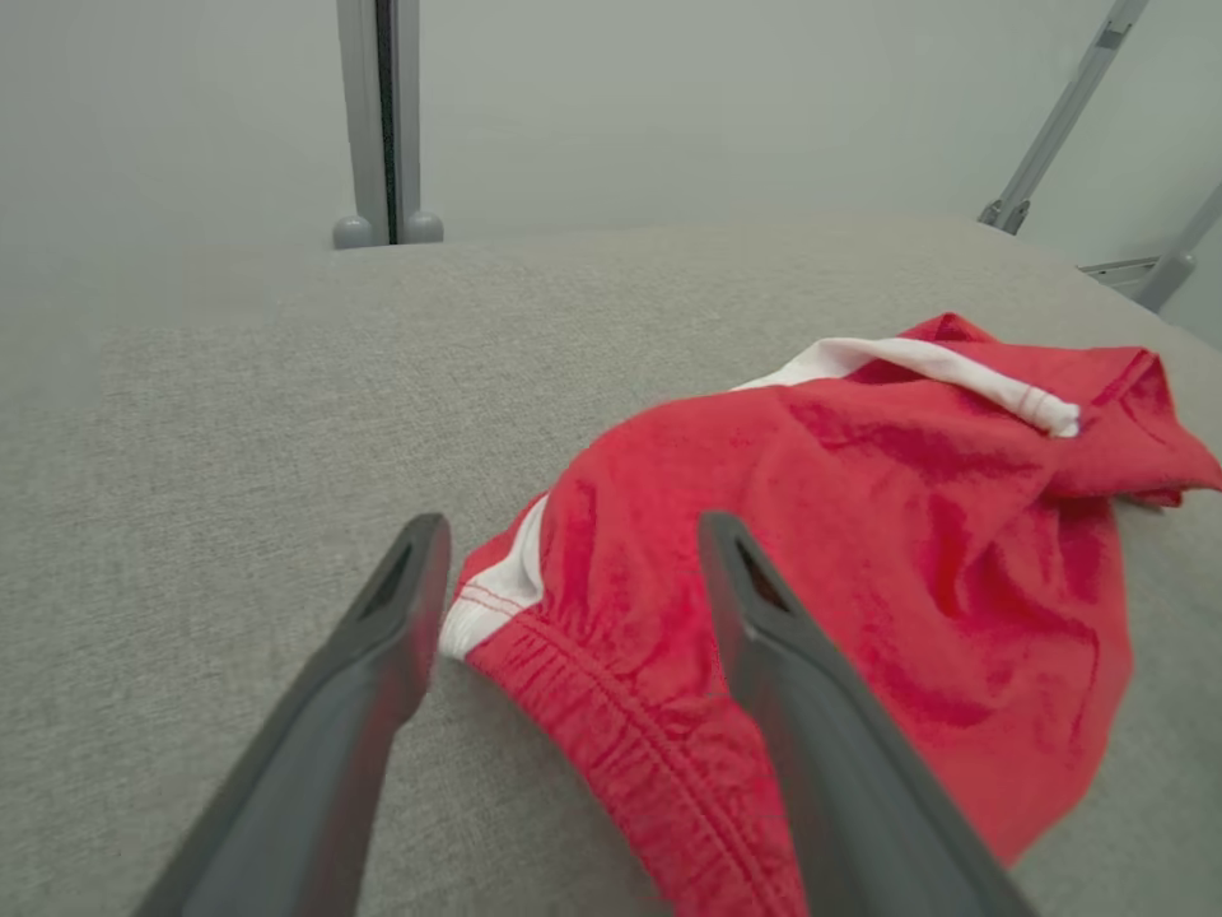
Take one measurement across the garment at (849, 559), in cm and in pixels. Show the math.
Physical size ≈ 13.9 cm
Edges: (703, 396), (1071, 806)
Apparent size = √((1071 - 703)² + (806 - 396)²) = 551 px
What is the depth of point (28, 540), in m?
0.177
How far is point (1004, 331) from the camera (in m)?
0.372
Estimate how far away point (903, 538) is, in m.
0.184
